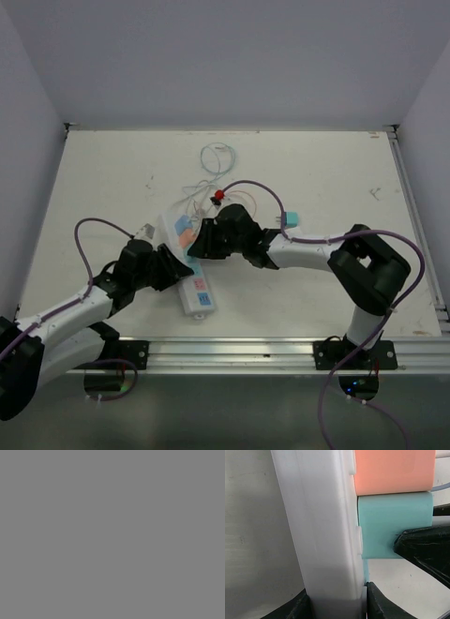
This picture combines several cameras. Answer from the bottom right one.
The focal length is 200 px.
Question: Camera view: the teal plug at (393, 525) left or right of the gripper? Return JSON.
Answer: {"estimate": "right"}

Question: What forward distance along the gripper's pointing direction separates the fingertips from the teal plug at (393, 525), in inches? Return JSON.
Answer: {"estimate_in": 0.2}

